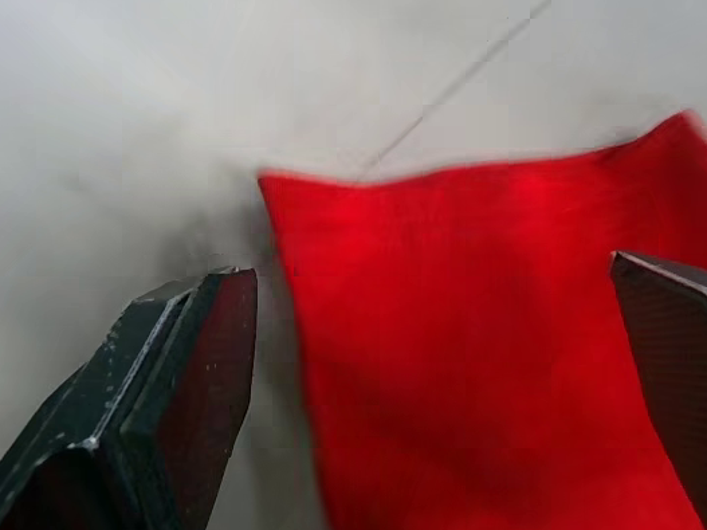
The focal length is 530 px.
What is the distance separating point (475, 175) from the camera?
5.26 inches

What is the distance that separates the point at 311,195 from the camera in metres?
0.124

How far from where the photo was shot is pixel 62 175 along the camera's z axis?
0.125 m

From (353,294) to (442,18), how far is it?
102 mm

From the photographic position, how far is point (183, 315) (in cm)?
6.9

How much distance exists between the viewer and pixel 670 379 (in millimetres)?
77

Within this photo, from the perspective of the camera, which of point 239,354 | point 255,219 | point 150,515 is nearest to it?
point 150,515

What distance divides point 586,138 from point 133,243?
0.117 meters

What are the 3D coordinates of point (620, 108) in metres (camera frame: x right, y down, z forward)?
(0.077, -0.045, 0.147)

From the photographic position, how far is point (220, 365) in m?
0.078

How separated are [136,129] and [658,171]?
0.139 m

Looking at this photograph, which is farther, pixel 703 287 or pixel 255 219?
pixel 255 219

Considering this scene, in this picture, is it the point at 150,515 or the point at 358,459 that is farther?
the point at 358,459

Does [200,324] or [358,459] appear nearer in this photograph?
[200,324]

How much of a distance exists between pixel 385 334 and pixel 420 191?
0.040 meters

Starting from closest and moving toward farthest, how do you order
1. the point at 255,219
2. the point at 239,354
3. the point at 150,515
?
the point at 150,515 < the point at 239,354 < the point at 255,219

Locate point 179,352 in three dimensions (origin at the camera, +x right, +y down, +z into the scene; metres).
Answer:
(-0.021, 0.011, 0.066)

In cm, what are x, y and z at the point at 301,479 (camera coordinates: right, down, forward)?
(-0.9, 3.8, 9.5)

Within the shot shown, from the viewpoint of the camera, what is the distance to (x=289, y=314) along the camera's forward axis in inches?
4.35

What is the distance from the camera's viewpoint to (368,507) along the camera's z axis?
0.093m

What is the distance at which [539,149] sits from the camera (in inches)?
5.34

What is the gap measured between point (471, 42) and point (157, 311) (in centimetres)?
13.3

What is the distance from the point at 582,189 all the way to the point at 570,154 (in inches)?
0.41
